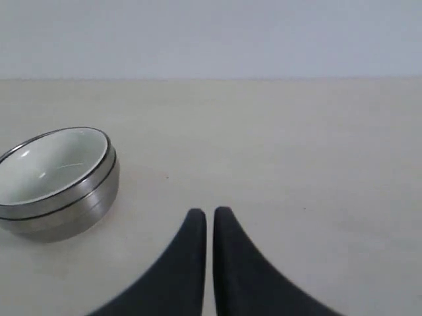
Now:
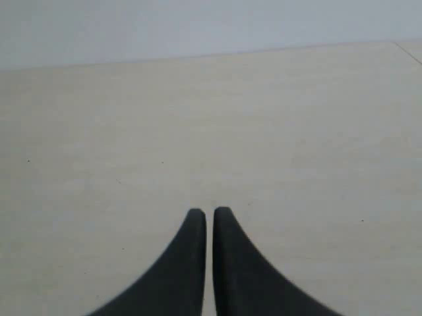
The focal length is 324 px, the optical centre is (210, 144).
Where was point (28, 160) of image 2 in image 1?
[169, 178]
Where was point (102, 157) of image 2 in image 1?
[238, 188]
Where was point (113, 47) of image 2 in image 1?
[253, 67]
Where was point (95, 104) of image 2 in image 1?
[232, 126]
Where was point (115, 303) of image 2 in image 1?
on the gripper
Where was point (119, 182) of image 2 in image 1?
[256, 221]
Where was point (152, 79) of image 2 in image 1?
[291, 105]
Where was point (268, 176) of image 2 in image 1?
out of view
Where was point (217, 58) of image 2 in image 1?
[369, 87]
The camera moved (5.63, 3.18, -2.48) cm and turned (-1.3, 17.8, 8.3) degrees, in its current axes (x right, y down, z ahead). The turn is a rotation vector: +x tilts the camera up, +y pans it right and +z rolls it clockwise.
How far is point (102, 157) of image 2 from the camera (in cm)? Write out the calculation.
Match in image 1: (238, 188)
Lens distortion: small
Without the rotation = (238, 188) rotated by (1.3, -17.8, -8.3) degrees = (142, 184)
Disparity in x = 142 - 102 = 40 px
Pixels from centre = 142 - 210 = -68 px
Depth = (focal length * move right - pixels from centre * move ahead) / disparity = (324 * 5.63 - (-68) * (-2.48)) / 40 = (1824.12 - 168.64) / 40 = 1655.48 / 40 = 41.4 cm
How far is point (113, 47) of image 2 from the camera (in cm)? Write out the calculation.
Match in image 1: (253, 67)
Lens distortion: small
Without the rotation = (253, 67) rotated by (1.3, -17.8, -8.3) degrees = (139, 60)
Disparity in x = 139 - 113 = 26 px
Pixels from centre = 139 - 210 = -71 px
Depth = (focal length * move right - pixels from centre * move ahead) / disparity = (324 * 5.63 - (-71) * (-2.48)) / 26 = (1824.12 - 176.08) / 26 = 1648.04 / 26 = 63.4 cm
